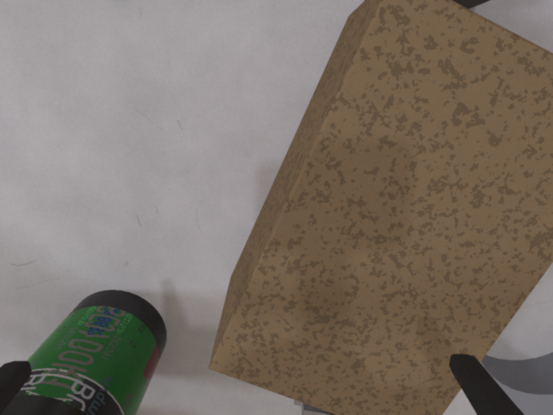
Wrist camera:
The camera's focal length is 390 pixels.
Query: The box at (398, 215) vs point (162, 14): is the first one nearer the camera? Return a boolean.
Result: true
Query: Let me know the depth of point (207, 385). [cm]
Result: 21.1
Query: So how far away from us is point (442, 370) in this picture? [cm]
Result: 12.7
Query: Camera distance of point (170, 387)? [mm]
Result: 211
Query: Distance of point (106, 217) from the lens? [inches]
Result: 7.1
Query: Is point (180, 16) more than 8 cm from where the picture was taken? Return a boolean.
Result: true
